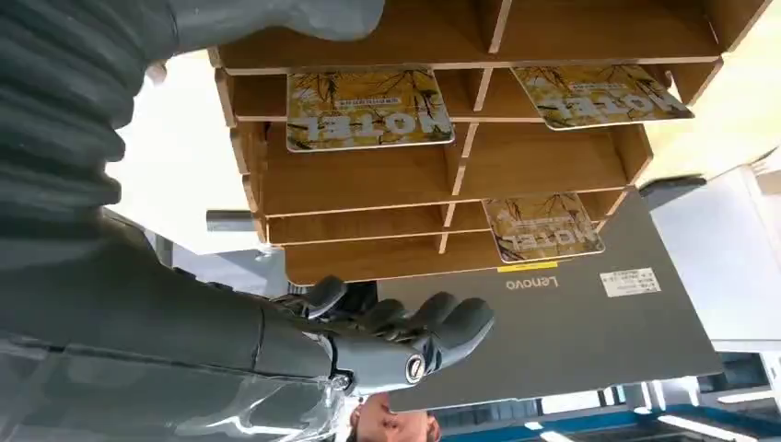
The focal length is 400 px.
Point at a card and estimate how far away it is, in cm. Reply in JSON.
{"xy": [372, 110], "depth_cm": 13.7}
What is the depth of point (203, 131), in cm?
30.1
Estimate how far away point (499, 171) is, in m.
0.217
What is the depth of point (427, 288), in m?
0.452
